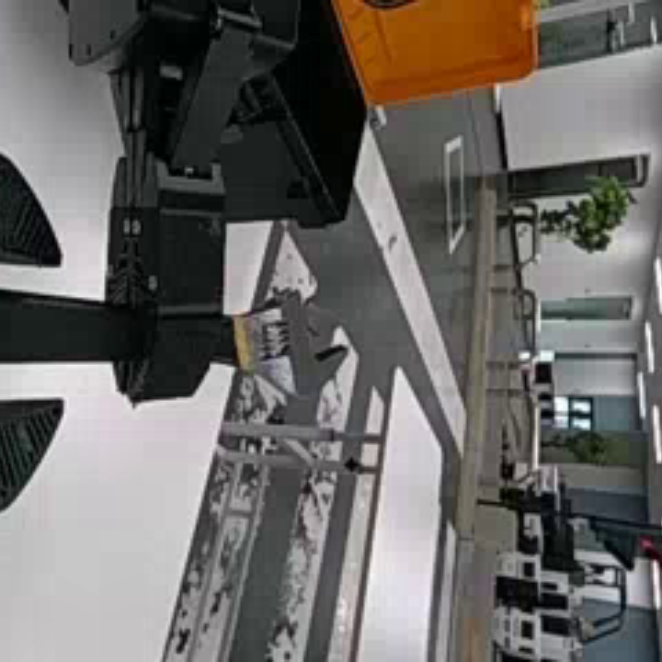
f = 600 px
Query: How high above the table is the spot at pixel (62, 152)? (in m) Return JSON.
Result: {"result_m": 0.000}
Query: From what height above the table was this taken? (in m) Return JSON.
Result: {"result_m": 0.350}
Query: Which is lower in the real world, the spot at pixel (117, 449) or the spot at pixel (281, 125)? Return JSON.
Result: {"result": "spot at pixel (117, 449)"}
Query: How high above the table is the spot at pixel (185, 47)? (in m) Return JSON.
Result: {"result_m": 0.198}
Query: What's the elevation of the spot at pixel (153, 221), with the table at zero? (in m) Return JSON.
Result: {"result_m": 0.156}
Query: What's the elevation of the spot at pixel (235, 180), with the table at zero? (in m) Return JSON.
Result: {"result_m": 0.061}
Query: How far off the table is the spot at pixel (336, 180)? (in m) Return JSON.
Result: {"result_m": 0.127}
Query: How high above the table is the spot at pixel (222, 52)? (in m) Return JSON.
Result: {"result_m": 0.217}
